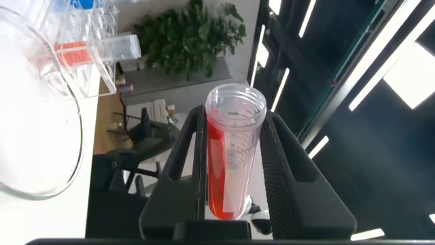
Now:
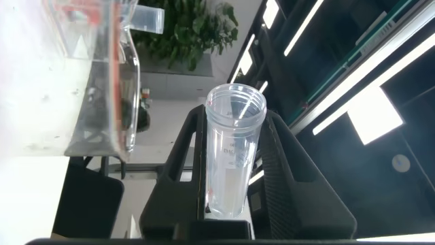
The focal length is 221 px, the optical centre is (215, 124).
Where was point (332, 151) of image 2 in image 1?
[376, 123]
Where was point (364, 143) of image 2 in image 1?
[411, 108]
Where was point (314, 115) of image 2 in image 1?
[346, 90]
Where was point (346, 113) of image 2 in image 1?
[382, 80]
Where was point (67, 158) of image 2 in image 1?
[85, 190]
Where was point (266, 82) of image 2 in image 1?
[287, 68]
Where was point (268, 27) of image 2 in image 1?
[277, 13]
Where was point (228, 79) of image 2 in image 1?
[247, 76]
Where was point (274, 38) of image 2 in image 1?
[286, 22]
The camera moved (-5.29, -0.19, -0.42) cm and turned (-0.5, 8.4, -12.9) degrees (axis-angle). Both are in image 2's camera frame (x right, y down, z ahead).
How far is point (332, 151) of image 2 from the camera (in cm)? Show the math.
In image 1: (376, 123)
Lens distortion: small
Without the rotation = (376, 123) rotated by (0.5, -8.4, 12.9) degrees = (328, 151)
Shift in x = 328 − 332 = -4 px, too small to triangulate
Depth ≈ 375.8 cm
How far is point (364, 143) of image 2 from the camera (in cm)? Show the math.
In image 1: (411, 108)
Lens distortion: small
Without the rotation = (411, 108) rotated by (0.5, -8.4, 12.9) degrees = (359, 144)
Shift in x = 359 − 364 = -5 px, too small to triangulate
Depth ≈ 303.2 cm
